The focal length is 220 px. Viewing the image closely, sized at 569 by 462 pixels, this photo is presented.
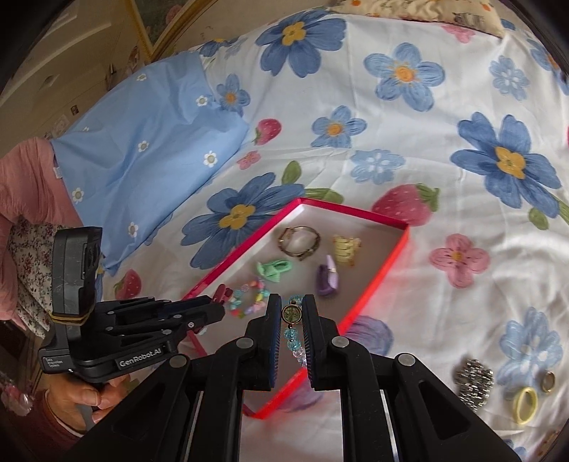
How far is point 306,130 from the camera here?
1.727 feet

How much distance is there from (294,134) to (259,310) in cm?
48.3

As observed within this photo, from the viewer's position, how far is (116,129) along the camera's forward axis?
0.52 meters

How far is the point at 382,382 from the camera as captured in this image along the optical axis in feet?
0.19

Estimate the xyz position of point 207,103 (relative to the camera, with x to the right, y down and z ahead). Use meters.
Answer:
(-0.312, -0.533, 0.673)

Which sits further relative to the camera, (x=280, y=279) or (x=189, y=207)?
(x=189, y=207)

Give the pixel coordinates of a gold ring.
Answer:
(548, 382)

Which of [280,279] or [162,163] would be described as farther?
[162,163]

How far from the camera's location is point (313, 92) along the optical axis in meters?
0.46

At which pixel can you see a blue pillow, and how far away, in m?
(142, 142), 0.590 m

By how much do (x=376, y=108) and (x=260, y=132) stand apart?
1.232 ft

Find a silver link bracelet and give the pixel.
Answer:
(475, 379)

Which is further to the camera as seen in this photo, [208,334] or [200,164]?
[200,164]

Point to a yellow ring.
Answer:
(526, 405)

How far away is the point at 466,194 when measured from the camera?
0.842 feet

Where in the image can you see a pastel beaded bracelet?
(293, 341)

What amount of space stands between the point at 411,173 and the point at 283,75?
1.388 ft

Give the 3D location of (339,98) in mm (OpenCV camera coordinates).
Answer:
(123, -350, 436)

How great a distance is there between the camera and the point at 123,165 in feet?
1.82

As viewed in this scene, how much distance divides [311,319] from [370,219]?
24.7cm

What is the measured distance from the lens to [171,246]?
0.45 metres

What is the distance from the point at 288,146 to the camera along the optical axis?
54.9 centimetres
